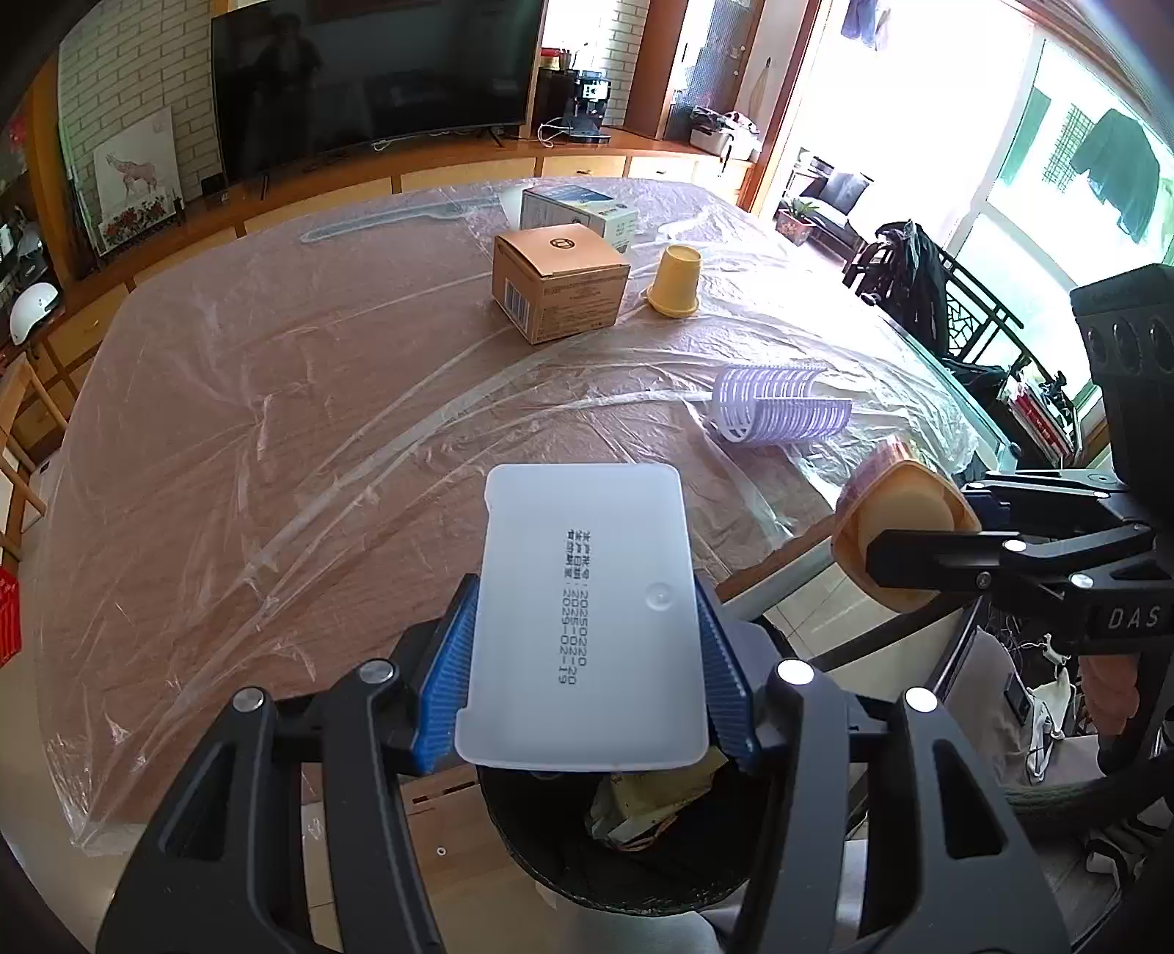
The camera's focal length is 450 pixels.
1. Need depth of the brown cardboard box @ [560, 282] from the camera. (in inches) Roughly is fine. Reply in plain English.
From where the picture was taken, the brown cardboard box @ [560, 282] is about 8 in away.
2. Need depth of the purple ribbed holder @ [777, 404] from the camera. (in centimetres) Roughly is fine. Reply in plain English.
Along the camera's viewing axis, the purple ribbed holder @ [777, 404] is 19 cm out.
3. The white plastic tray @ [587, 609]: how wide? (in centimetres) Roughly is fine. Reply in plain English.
A gripper closing on the white plastic tray @ [587, 609] needs an opening of about 5 cm.
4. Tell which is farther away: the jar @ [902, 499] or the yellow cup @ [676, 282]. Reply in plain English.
Of the two, the jar @ [902, 499] and the yellow cup @ [676, 282], the farther is the yellow cup.
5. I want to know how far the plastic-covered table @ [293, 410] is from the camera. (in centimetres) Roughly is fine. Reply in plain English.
The camera sees the plastic-covered table @ [293, 410] at a depth of 19 cm.
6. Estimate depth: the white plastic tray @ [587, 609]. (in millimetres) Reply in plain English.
The camera is separated from the white plastic tray @ [587, 609] by 99 mm.
